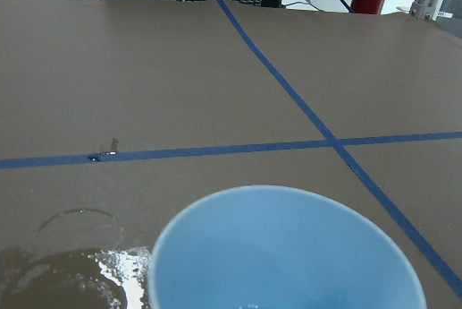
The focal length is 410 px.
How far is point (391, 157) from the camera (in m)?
0.346
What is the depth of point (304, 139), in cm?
34.7
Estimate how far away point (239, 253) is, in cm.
15.3
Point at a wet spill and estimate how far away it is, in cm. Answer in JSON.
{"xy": [122, 287], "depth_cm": 20.3}
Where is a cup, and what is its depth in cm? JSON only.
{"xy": [284, 287], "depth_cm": 16.3}
